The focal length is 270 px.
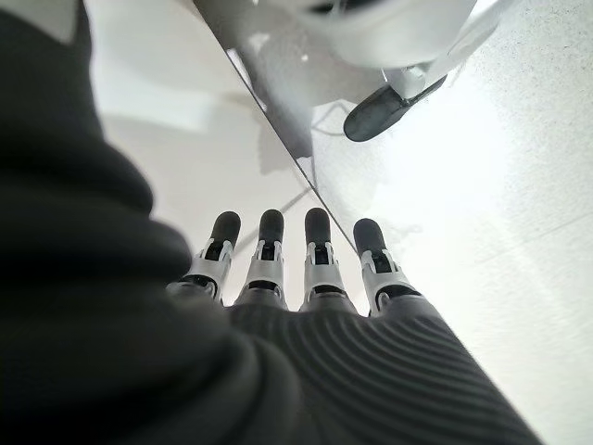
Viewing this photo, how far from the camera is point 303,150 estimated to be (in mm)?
591

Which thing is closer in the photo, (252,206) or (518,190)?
(252,206)

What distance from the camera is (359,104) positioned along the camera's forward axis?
0.524 meters

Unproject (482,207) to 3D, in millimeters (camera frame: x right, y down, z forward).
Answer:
(384, -32, 511)

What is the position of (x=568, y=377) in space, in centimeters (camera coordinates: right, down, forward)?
(59.7, 31.1, 54.1)

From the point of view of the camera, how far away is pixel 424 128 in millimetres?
507

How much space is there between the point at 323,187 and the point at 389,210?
14.2cm

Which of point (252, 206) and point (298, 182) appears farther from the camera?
point (298, 182)

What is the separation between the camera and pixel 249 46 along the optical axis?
56.8cm

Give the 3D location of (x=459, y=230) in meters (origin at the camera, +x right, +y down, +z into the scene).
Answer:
(0.358, 0.011, 0.536)

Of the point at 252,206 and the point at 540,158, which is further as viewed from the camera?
the point at 540,158

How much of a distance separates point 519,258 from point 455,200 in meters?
0.157

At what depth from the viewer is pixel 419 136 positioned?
0.513 meters

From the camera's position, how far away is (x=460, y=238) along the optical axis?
21.25 inches

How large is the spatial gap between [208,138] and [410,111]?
40.0cm

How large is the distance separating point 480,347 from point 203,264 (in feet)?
2.345

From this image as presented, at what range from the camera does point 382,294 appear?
0.091 m

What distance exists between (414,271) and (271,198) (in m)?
0.405

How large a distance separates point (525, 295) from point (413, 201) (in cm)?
27.5

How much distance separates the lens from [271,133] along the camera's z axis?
0.488 metres

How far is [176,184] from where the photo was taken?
0.705 ft
